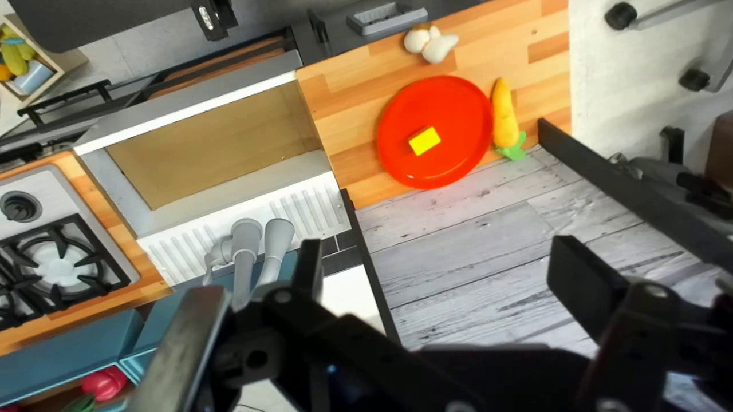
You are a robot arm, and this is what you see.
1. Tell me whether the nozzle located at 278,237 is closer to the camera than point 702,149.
Yes.
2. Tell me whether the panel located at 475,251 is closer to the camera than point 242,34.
Yes.
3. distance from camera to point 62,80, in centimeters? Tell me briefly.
The range from the camera to point 62,80 is 94.2 cm.
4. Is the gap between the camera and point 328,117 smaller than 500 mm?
No.
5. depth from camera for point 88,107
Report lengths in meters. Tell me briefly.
Point 88,107 sits 0.924 m from the camera.
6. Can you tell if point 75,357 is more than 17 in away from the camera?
Yes.
